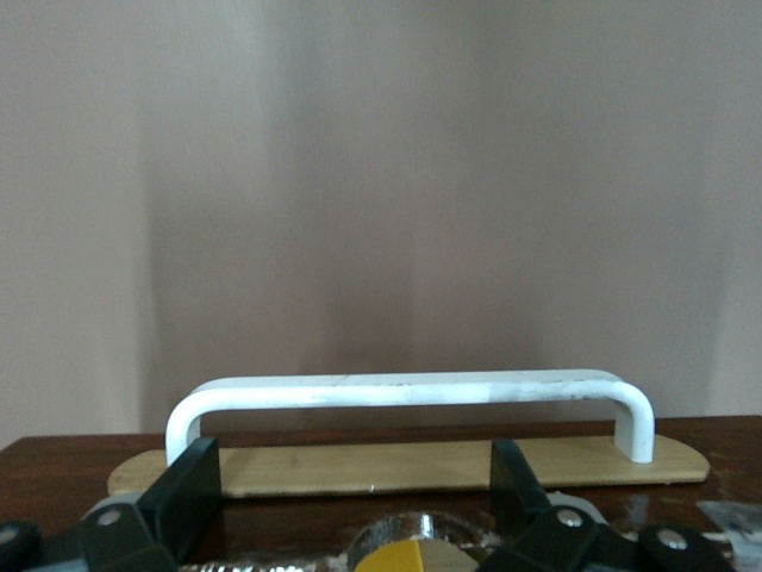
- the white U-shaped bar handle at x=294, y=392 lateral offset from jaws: 0.024m to the left
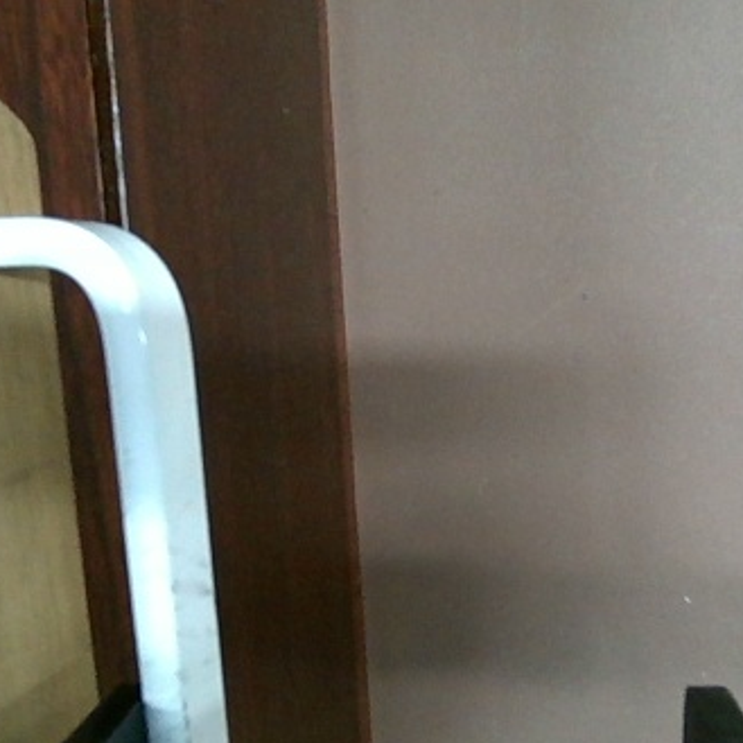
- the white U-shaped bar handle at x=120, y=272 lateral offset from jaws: 0.042m to the left
